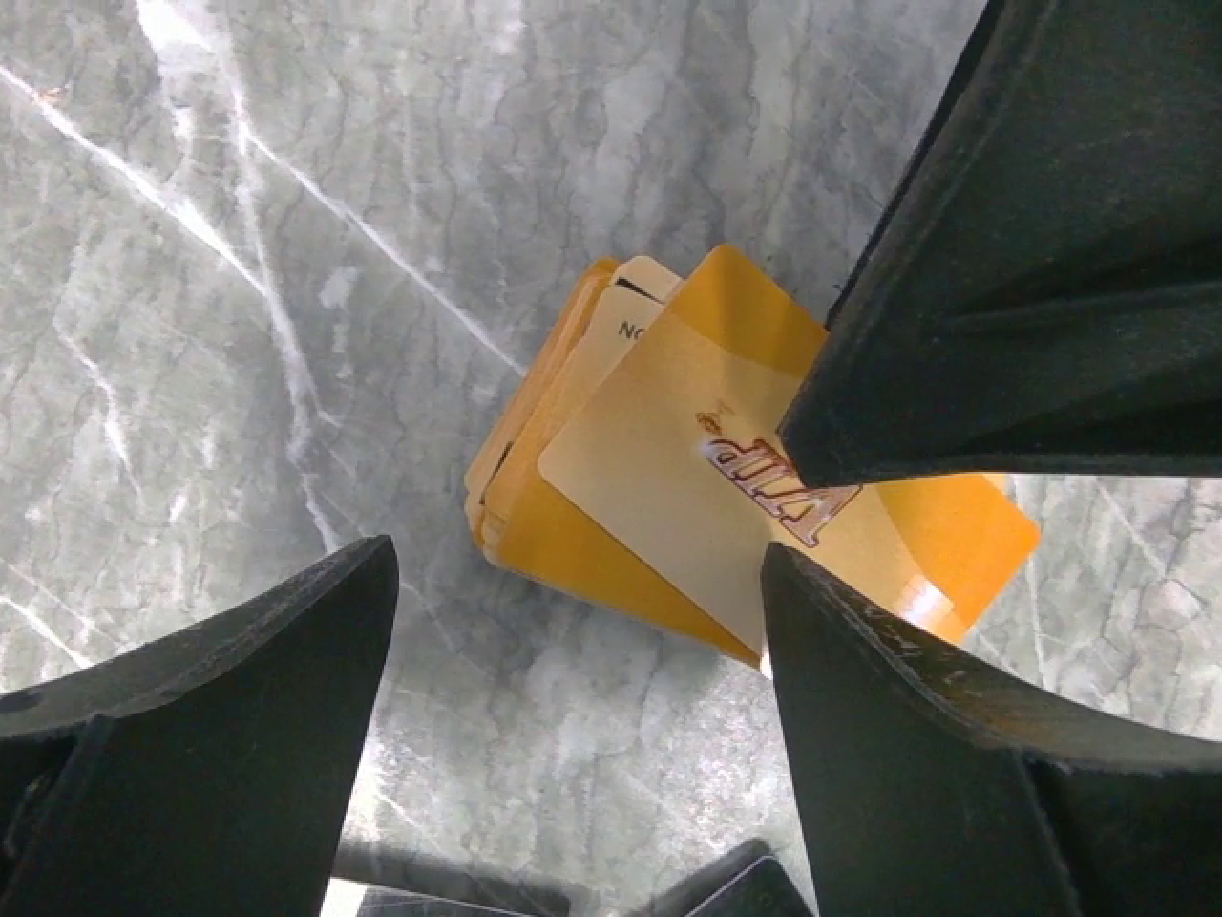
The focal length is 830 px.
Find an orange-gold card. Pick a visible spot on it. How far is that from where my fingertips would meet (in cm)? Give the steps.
Where the fingertips would meet: at (576, 560), depth ≈ 14.9 cm
Orange-gold card: at (665, 457), depth ≈ 14.9 cm
Forward = object depth - fingertip depth = 14.9 - 14.9 = 0.0 cm
Right of the fingertips ≈ 1.6 cm
Down from the fingertips ≈ -1.8 cm
Total distance = sqrt(forward^2 + right^2 + down^2) = sqrt(0.0^2 + 1.6^2 + (-1.8)^2) = 2.4 cm
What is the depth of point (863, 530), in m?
0.155
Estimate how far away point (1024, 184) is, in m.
0.095
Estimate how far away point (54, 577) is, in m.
0.154
